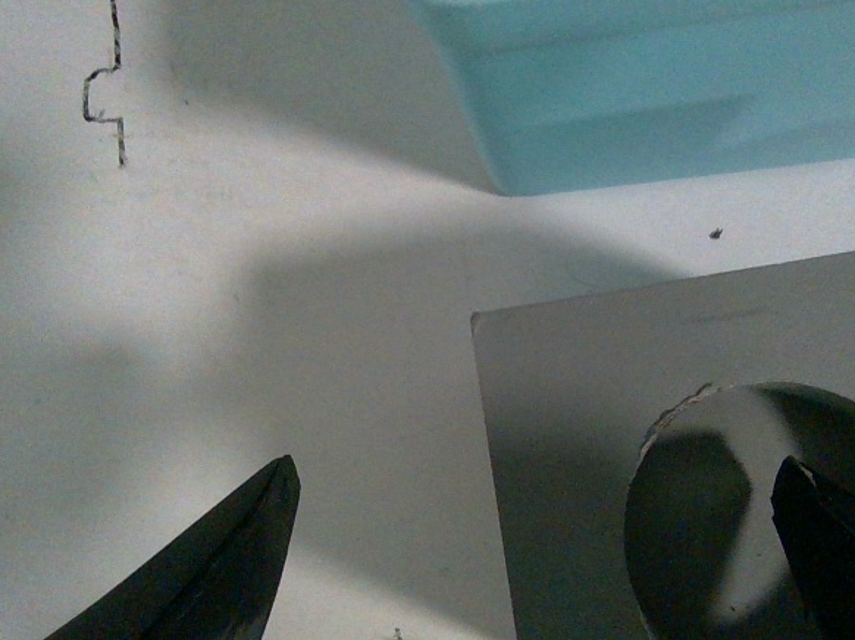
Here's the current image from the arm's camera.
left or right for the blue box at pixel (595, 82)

Right.

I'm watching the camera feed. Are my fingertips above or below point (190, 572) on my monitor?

In the shot, the fingertips are above point (190, 572).

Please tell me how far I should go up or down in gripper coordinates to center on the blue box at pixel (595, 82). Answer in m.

It's 0.056 m up.

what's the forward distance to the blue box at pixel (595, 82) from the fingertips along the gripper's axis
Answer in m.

It's 0.046 m.

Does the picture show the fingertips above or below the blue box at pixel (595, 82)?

In the picture, the fingertips are below the blue box at pixel (595, 82).

